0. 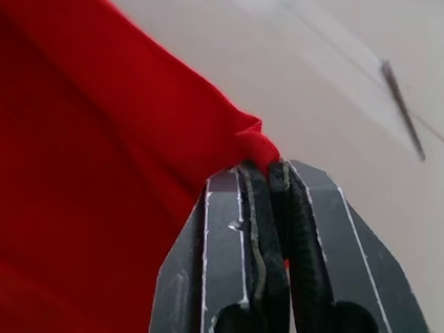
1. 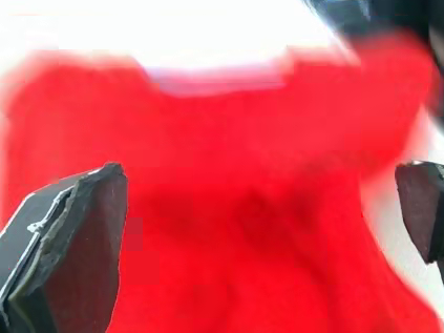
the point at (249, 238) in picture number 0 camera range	0.07 meters.
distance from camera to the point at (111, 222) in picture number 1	0.09 meters.
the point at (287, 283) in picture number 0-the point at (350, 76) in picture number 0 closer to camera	The point at (287, 283) in picture number 0.
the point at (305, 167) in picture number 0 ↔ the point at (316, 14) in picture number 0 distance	0.18 meters.
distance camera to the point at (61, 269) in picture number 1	0.06 meters.
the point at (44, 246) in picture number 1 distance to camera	0.07 meters.
